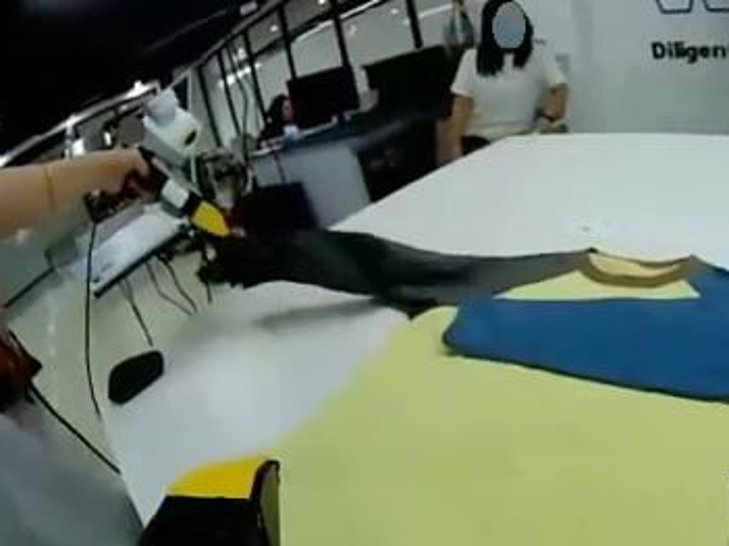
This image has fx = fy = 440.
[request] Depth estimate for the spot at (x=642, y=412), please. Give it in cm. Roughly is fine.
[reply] Roughly 24 cm.
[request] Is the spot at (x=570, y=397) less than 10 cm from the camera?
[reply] No.
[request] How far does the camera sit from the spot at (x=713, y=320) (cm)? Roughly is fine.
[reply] Roughly 28 cm.
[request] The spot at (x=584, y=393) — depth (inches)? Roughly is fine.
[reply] Roughly 11 in.
